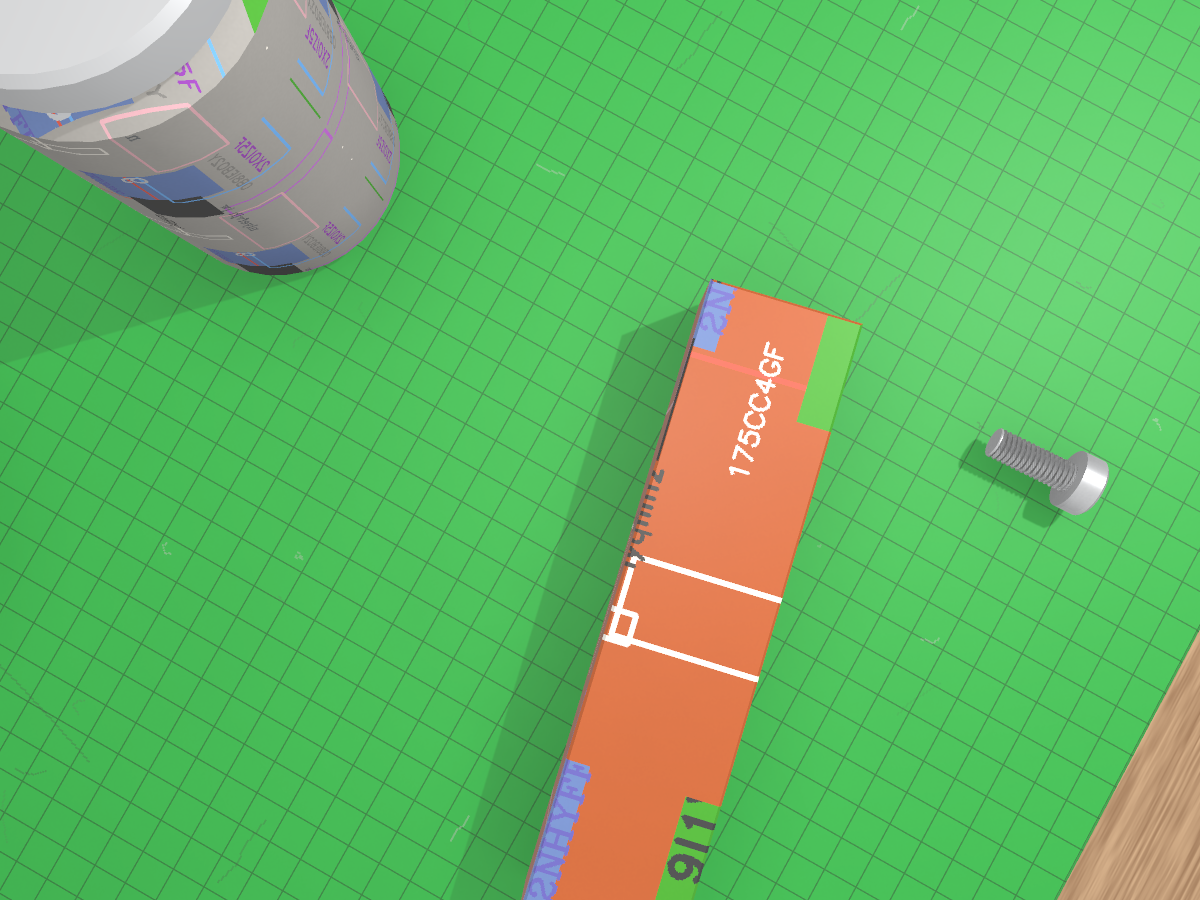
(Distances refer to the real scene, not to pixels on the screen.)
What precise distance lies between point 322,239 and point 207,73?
0.100 meters

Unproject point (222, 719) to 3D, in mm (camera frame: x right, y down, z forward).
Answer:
(-121, 86, 316)

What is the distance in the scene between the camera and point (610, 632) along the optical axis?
27.8 centimetres

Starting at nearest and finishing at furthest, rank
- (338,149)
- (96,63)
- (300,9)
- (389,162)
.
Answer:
(96,63) < (300,9) < (338,149) < (389,162)

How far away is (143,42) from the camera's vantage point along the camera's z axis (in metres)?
0.180

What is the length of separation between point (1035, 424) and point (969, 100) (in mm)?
108

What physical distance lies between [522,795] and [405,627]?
0.065 meters

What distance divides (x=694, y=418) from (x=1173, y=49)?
0.206 m

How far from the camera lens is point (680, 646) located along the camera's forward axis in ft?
0.911

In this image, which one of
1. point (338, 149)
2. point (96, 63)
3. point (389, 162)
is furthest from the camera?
point (389, 162)

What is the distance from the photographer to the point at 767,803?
0.313 meters

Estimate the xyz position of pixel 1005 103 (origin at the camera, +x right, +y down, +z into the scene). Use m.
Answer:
(0.132, -0.113, 0.323)

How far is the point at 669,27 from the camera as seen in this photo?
0.326 metres

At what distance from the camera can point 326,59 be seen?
23.7 centimetres

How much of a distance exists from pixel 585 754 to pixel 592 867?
31mm

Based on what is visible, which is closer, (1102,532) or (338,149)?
(338,149)

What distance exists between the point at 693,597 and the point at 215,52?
17.8 centimetres

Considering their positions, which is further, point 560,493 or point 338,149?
point 560,493

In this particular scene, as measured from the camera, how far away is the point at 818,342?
0.282m

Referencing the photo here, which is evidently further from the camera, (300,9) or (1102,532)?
(1102,532)

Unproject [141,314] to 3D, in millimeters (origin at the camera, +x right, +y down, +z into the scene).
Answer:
(-150, -44, 323)

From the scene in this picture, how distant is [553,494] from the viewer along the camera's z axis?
318mm

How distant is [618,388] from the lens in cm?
32.0
